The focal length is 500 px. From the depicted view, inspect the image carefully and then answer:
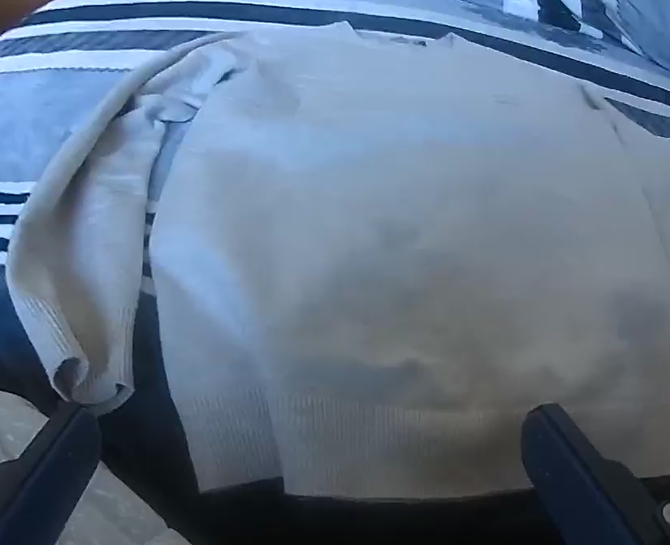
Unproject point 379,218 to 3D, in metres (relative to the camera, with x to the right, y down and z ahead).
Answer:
(0.031, -0.037, 0.340)

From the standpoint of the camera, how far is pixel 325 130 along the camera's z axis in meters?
0.418

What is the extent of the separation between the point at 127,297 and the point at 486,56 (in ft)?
1.914

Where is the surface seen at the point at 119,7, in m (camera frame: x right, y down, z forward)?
(-0.381, -0.474, 0.743)

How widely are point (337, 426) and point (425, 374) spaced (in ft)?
0.188

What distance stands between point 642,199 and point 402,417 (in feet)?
1.026

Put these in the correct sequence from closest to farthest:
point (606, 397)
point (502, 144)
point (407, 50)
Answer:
1. point (606, 397)
2. point (502, 144)
3. point (407, 50)

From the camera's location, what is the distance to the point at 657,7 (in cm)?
76.4

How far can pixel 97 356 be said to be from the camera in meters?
0.234

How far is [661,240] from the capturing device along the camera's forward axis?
0.370m

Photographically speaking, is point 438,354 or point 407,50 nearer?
point 438,354

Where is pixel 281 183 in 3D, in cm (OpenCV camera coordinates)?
(-3.9, -6.6, 36.2)

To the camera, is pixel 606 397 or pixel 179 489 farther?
pixel 606 397

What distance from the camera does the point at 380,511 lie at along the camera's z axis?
9.95 inches

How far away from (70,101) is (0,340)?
1.058ft

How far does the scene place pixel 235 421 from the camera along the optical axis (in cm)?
24.7

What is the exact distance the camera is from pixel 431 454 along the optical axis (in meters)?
0.252

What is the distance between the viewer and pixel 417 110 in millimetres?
483

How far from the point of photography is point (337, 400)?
25.0 centimetres

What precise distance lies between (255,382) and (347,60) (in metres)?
0.445

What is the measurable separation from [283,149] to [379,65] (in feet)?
0.810

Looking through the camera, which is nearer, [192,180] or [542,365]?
[542,365]

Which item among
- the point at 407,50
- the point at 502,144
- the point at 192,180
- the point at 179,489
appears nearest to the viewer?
the point at 179,489
